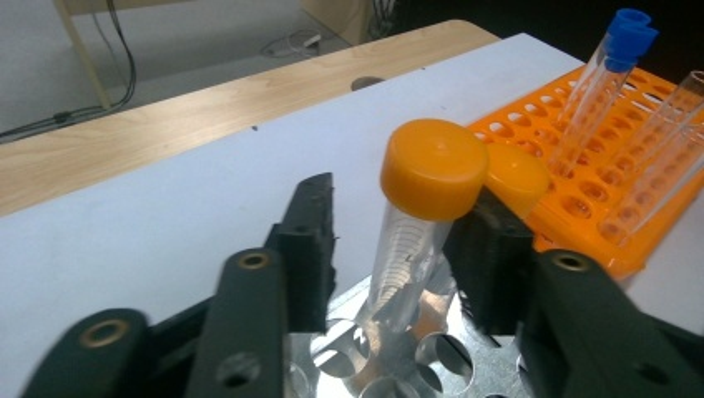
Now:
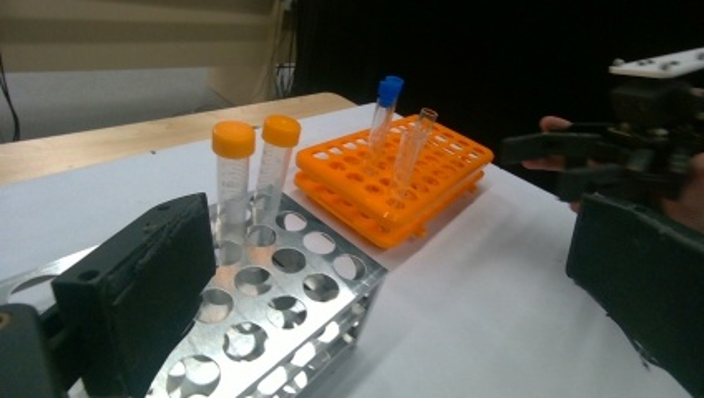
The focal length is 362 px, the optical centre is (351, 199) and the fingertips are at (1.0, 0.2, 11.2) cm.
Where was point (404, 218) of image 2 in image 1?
[632, 263]
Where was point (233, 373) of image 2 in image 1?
out of view
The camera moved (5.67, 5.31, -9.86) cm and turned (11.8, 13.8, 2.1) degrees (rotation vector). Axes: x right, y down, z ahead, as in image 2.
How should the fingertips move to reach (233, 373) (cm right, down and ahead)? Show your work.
In image 1: out of view, so can't triangulate
Depth by eye ≈ 13.8 cm
Right of the camera = (x - centre x) * depth / focal length = (233 - 351) * 13.8 / 362 = -4.5 cm
Down from the camera = (y - centre y) * depth / focal length = (373 - 199) * 13.8 / 362 = 6.6 cm
From the fingertips = (right, down, depth) - fingertips = (-4.5, 6.6, 13.8) - (1.0, 0.2, 11.2) = (-5.5, 6.4, 2.6) cm
Between the fingers? no
